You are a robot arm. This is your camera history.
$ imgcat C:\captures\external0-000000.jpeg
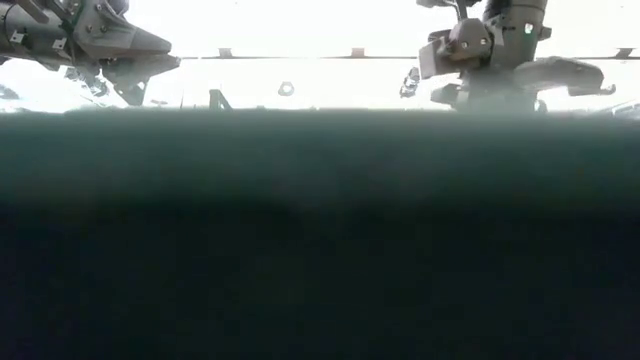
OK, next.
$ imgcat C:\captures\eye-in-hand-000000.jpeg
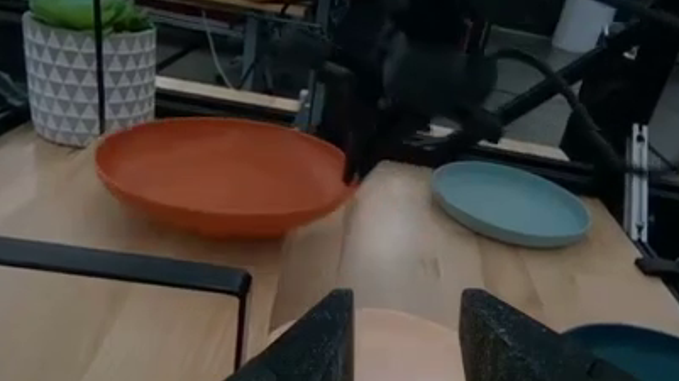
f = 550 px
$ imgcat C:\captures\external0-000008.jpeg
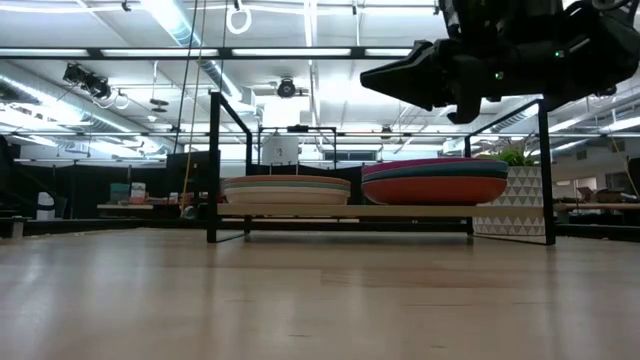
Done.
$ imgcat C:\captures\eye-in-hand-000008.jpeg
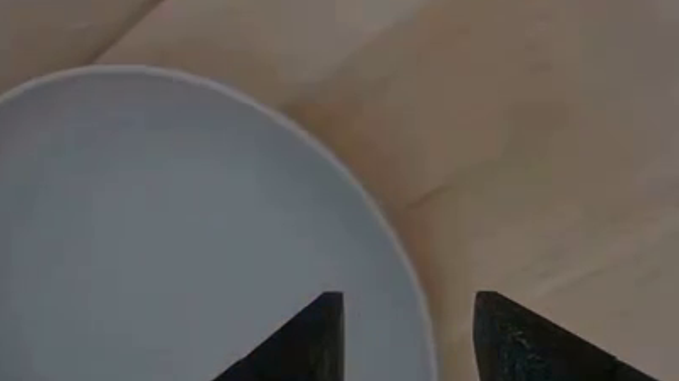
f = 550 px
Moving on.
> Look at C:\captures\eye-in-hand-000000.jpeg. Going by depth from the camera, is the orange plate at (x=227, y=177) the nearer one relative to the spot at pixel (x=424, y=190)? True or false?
True
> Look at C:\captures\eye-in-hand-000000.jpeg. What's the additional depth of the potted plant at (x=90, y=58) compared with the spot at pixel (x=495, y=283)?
Around 9.1 centimeters
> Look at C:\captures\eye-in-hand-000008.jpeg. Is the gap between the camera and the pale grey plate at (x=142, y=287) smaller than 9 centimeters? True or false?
False
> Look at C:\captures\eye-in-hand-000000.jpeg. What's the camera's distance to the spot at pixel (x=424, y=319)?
Around 42.8 centimeters
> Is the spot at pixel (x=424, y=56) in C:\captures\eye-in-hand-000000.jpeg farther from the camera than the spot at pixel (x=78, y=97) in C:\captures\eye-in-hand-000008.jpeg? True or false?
True
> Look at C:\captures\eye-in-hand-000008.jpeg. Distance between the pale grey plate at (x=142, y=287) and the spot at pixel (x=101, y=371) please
Around 4.2 centimeters
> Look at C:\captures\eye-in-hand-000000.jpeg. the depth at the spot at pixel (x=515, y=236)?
Around 58.7 centimeters
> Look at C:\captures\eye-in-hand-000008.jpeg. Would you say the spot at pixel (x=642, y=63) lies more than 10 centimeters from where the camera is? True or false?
True
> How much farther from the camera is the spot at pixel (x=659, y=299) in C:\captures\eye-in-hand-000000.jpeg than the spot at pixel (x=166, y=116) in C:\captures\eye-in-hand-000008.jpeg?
35.2 centimeters
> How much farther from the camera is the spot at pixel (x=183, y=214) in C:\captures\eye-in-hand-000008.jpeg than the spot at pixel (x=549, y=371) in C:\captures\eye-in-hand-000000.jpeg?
12.9 centimeters
